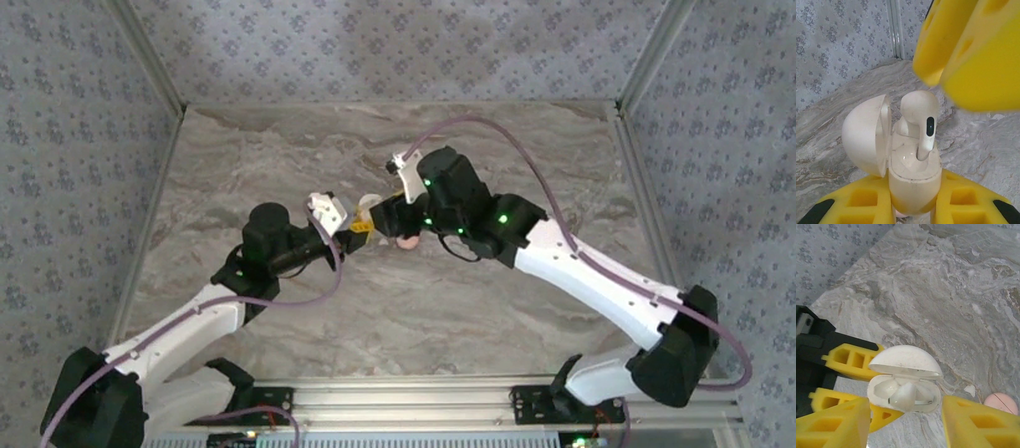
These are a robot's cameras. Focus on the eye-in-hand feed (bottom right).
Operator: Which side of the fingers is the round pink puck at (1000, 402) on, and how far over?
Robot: Right by 0.154 meters.
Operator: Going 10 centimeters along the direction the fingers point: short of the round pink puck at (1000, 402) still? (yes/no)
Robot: Yes.
